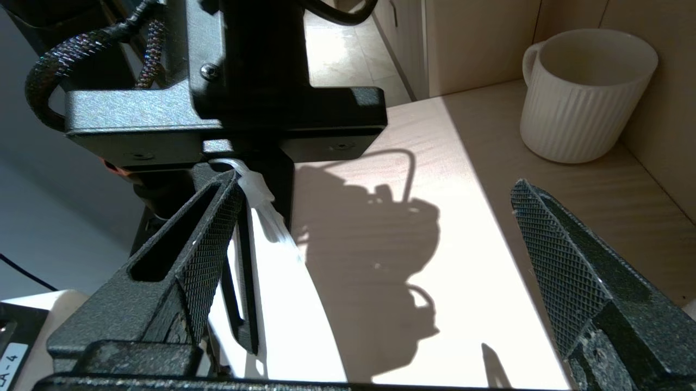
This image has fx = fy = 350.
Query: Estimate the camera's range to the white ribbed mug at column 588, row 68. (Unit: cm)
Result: 34.8 centimetres
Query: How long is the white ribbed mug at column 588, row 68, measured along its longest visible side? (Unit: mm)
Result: 126 millimetres
